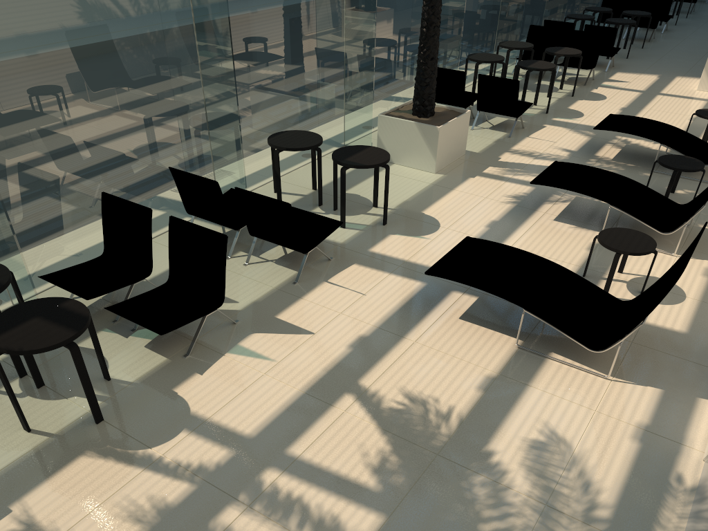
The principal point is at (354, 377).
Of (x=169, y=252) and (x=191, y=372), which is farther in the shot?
(x=169, y=252)

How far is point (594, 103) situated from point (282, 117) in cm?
686

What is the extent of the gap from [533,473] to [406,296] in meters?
2.46

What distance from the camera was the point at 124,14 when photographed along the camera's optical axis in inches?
225

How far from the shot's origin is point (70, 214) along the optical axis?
19.7 feet

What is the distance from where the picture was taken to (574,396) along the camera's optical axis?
493cm

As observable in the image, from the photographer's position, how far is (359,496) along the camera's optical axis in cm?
409

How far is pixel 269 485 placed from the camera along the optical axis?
4160 mm

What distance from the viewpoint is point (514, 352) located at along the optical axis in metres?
5.37

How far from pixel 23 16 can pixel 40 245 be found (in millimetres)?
1935

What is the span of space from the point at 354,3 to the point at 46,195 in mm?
5127

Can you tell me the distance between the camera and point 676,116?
36.2 feet

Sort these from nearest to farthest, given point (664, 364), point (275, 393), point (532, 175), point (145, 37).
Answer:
point (275, 393) → point (664, 364) → point (145, 37) → point (532, 175)

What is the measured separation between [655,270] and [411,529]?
451cm

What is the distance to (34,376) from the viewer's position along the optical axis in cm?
483

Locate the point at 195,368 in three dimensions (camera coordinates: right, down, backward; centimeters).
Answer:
(-135, -7, -513)

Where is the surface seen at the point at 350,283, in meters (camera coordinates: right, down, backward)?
(-0.03, -0.98, -6.27)

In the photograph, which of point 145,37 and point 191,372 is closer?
point 191,372

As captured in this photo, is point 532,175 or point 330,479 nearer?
point 330,479

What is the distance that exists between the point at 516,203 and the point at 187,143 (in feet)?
13.7

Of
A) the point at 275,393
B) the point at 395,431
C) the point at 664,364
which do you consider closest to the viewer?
the point at 395,431

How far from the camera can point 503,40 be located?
41.6 ft

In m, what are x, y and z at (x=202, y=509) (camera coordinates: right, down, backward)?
(-1.00, 0.87, -3.98)
